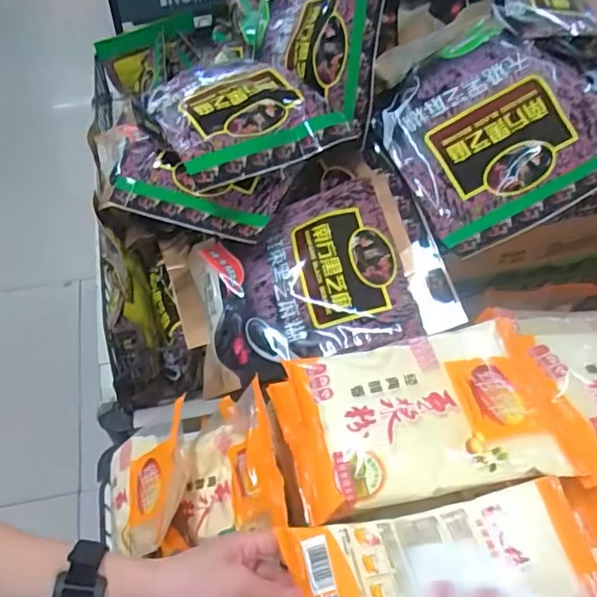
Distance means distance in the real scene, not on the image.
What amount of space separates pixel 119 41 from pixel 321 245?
0.864 metres

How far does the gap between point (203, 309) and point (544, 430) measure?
0.433 metres

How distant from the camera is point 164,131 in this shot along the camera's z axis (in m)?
0.708

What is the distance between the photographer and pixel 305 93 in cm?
71.8

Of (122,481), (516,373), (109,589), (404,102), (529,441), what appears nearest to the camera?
(109,589)

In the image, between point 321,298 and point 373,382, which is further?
point 321,298

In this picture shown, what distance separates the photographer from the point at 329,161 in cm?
77.0

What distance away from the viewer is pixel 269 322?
667 millimetres

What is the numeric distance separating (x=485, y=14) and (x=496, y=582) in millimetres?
673

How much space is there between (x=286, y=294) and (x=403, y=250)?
15.1 cm

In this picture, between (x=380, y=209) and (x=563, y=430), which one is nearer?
(x=563, y=430)

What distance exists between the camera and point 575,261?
2.880ft

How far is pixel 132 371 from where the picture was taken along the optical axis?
2.594 ft

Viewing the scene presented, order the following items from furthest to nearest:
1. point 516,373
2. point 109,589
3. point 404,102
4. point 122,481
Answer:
point 404,102 → point 122,481 → point 516,373 → point 109,589

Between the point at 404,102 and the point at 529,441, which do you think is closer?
the point at 529,441

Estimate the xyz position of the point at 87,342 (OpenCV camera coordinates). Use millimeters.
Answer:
(-786, 161, 1936)

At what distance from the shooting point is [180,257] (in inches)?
31.80

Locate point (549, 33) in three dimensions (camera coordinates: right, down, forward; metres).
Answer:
(0.325, -0.347, 0.766)

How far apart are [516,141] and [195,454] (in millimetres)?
516

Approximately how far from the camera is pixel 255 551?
44.7 cm

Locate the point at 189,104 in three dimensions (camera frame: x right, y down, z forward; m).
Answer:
(-0.144, -0.252, 0.705)

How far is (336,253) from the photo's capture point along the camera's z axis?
685 millimetres

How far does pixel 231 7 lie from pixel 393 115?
678 millimetres
